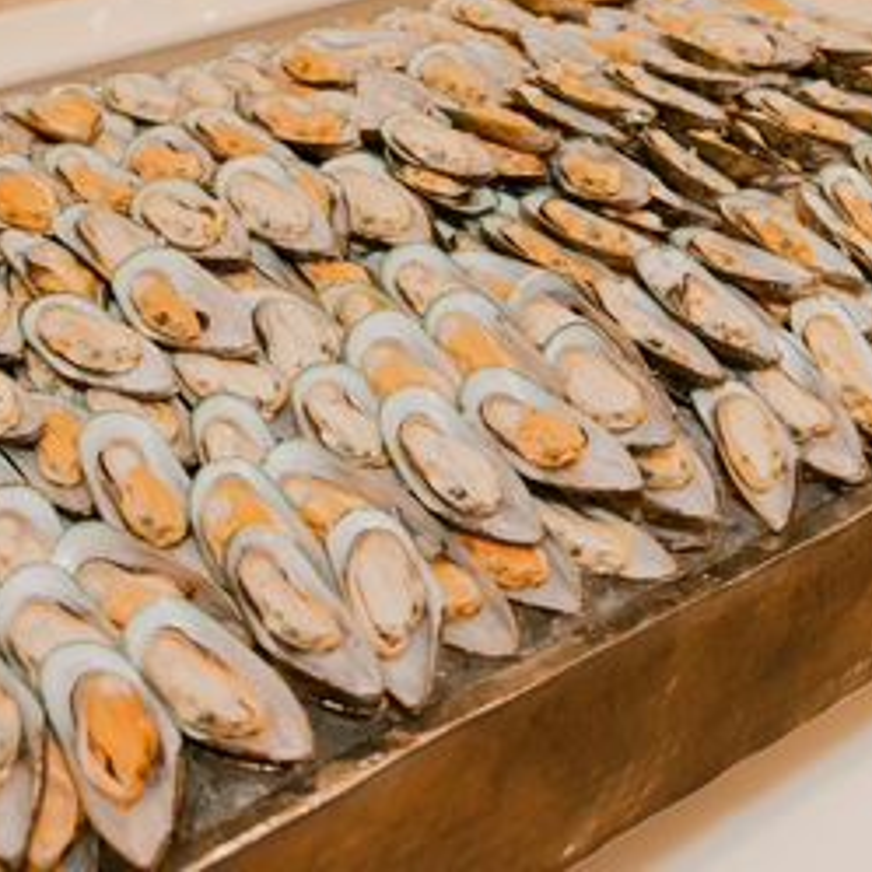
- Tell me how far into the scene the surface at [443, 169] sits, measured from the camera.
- 132.0 cm
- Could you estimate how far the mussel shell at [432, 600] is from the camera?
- 102.1 cm
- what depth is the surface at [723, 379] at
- 116.1 cm
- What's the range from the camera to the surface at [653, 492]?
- 110.1 cm
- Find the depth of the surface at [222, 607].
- 103.2 cm
